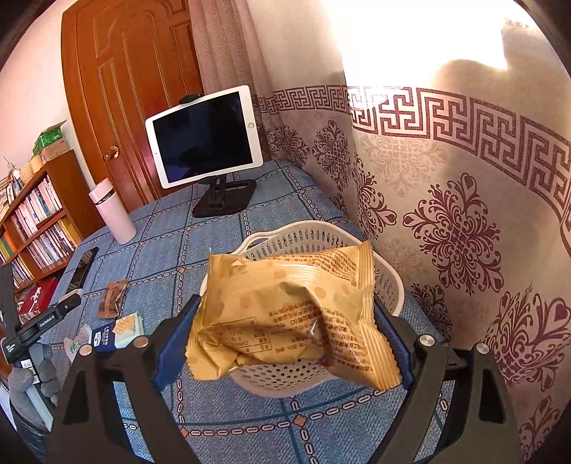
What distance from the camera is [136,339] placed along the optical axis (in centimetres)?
6.5

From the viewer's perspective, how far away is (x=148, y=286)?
0.320m

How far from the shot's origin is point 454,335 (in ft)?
0.667

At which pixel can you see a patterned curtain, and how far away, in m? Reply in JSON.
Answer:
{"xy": [464, 213], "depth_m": 0.159}

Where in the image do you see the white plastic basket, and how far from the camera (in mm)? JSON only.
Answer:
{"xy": [303, 238], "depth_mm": 264}

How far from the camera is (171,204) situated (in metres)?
0.548

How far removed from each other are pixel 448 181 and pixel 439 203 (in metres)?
0.031

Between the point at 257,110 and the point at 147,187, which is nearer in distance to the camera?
the point at 257,110

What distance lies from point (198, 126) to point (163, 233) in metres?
0.244

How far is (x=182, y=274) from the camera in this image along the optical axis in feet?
1.088

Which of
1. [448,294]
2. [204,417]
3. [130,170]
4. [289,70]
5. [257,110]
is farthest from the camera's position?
[130,170]

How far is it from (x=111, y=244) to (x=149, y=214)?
0.468ft

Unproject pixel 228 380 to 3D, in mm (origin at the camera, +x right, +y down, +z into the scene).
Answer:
(-59, 153, 191)

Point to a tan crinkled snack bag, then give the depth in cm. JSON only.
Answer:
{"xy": [289, 314], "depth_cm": 8.0}

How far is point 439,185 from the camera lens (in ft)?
0.583

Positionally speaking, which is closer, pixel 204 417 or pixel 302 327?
pixel 302 327

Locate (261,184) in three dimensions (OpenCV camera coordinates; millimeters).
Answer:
(-54, -125, 524)

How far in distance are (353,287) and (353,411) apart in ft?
0.505

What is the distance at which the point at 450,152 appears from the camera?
147 mm

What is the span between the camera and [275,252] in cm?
25.9
